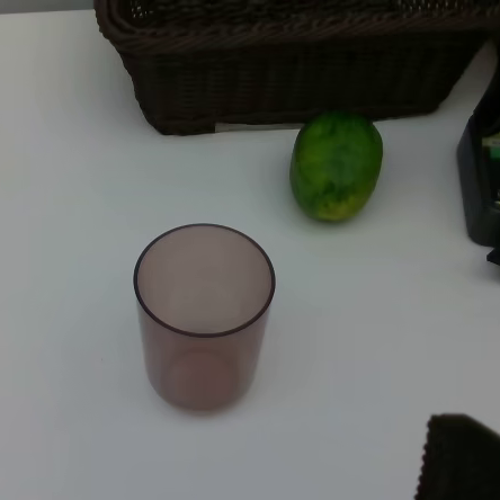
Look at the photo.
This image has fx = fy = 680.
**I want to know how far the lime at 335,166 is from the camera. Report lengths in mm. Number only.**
448

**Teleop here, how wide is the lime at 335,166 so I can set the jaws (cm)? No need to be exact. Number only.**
6

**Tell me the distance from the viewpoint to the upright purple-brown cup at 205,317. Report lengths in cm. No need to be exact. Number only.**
39

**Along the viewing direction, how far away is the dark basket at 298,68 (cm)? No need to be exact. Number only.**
50

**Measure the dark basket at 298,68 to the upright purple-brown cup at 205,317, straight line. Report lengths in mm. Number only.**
217

